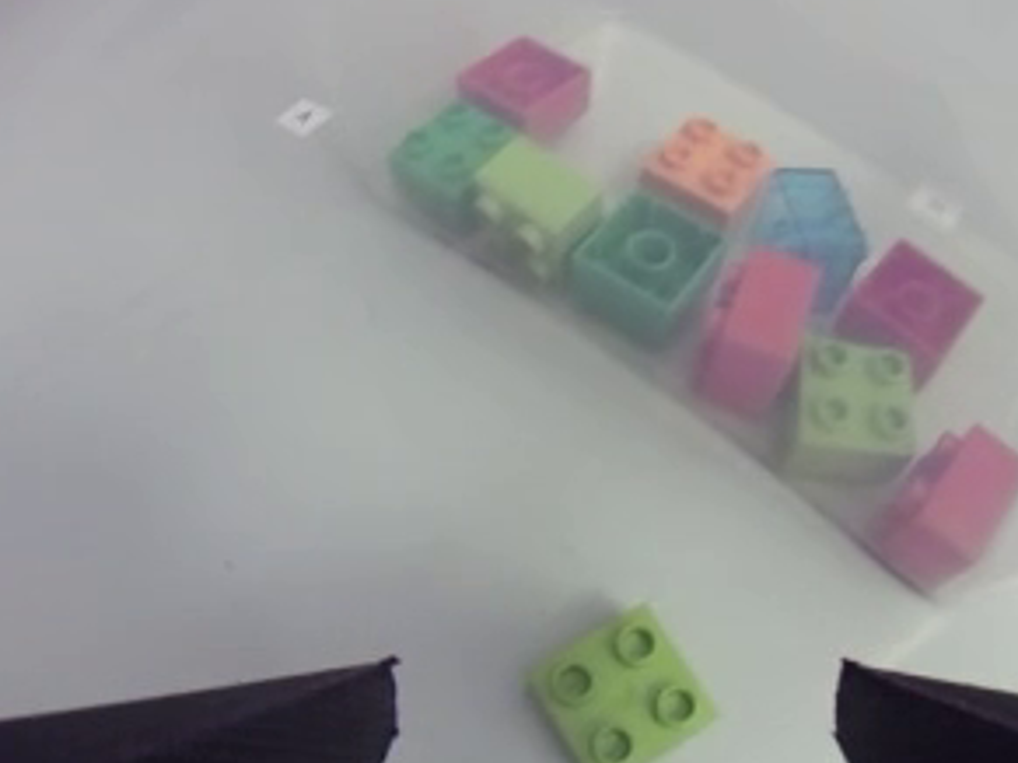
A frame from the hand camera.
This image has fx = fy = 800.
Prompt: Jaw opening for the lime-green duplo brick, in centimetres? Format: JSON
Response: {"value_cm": 3.1}

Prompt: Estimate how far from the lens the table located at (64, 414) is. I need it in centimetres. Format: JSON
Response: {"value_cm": 20.2}

